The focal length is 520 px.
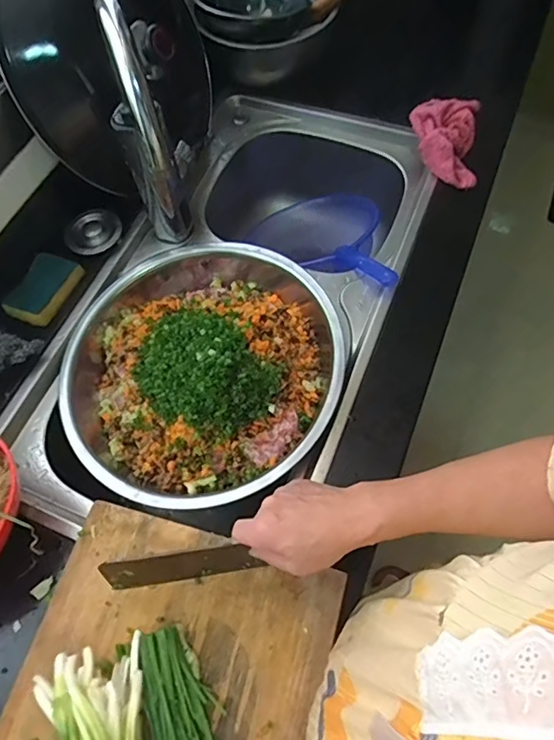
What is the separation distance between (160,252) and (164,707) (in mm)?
589

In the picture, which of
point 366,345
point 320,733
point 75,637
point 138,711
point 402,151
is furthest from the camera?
point 402,151

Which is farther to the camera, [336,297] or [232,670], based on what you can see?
[336,297]

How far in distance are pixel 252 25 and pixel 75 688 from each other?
36.02 inches

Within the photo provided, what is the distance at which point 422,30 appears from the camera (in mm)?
1028

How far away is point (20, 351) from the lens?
67.0 cm

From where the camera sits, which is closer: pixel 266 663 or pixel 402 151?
pixel 266 663

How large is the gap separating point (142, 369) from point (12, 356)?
16.5 cm

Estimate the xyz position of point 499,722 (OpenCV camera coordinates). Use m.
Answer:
(0.100, 0.159, 0.234)

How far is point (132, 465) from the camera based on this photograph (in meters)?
0.667

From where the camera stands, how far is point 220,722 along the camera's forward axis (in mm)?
477

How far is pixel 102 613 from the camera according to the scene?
0.531 meters

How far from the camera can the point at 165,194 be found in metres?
0.728

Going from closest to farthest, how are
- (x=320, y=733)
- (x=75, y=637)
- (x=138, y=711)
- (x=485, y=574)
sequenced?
(x=485, y=574), (x=320, y=733), (x=138, y=711), (x=75, y=637)

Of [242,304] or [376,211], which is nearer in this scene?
[242,304]

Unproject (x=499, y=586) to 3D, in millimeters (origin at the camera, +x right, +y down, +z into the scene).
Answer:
(126, 122, 292)

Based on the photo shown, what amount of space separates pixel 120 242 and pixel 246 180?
12.00 inches

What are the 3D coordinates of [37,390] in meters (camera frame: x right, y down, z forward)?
(-0.324, 0.028, 0.700)

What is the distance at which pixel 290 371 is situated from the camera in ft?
2.220

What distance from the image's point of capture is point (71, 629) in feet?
1.715

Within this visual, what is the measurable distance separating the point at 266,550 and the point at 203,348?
0.900 feet

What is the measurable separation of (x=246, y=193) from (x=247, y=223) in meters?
0.060

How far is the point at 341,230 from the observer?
942 mm
